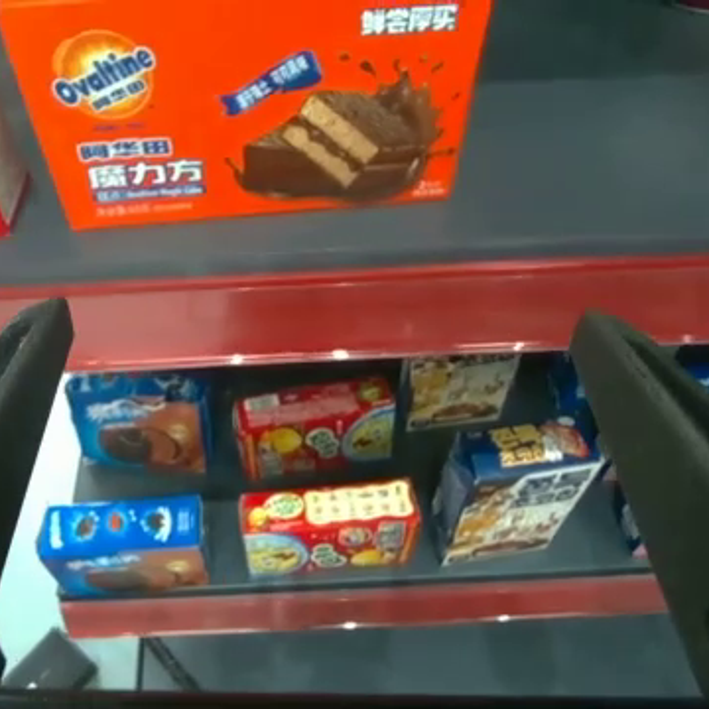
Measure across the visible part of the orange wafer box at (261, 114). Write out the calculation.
Physical size: about 17.1 cm
Edge pixels: (30, 114), (465, 114)
Apparent size = 465 - 30 = 435 px
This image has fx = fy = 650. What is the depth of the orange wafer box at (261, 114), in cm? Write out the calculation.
Depth = focal length * physical size / apparent size = 650 * 17.1 / 435 = 25.6 cm
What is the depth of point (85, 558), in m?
0.587
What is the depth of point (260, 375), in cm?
70.0
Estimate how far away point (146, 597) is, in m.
0.625
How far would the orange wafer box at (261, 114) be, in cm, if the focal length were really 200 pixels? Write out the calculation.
Depth = focal length * physical size / apparent size = 200 * 17.1 / 435 = 7.9 cm
